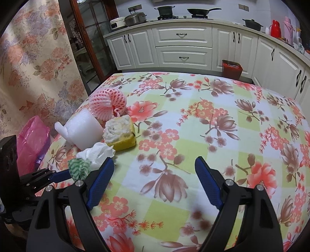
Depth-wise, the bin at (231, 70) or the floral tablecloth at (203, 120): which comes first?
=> floral tablecloth
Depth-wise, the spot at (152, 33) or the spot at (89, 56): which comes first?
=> spot at (152, 33)
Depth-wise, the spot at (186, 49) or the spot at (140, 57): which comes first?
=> spot at (186, 49)
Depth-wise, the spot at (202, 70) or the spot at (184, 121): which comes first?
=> spot at (184, 121)
